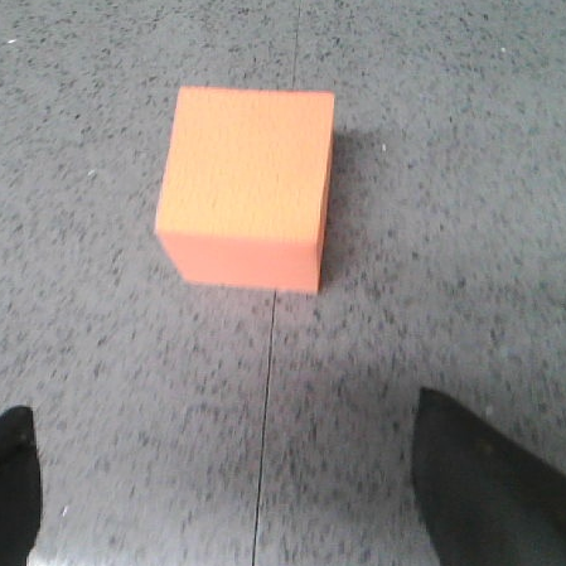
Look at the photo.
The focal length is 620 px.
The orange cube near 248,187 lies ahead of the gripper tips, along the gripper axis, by 12.6cm.
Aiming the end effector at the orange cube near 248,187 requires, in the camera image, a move up.
